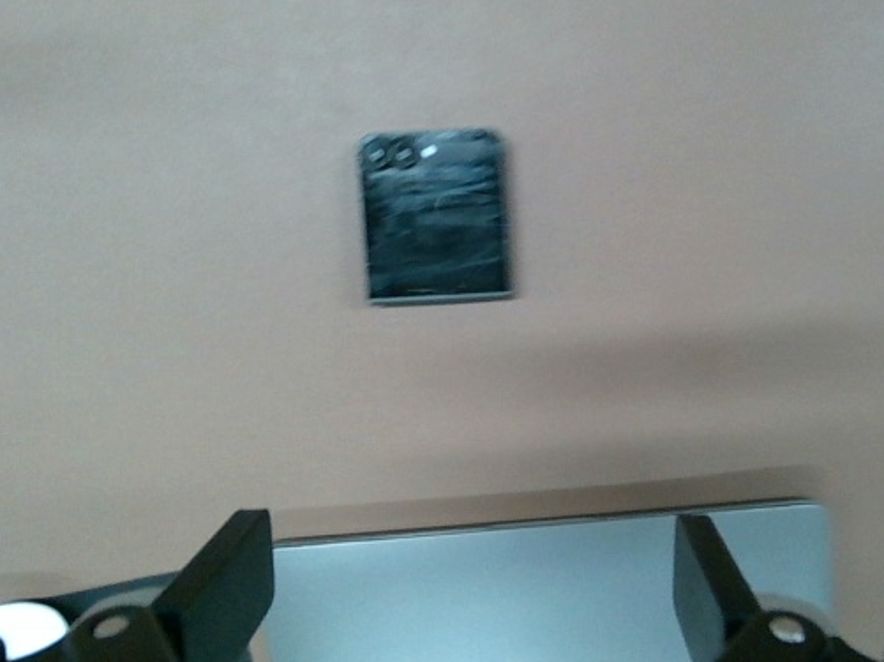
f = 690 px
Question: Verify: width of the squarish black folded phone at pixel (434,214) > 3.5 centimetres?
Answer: yes

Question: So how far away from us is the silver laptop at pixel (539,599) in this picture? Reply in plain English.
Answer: It's 36.4 centimetres away.

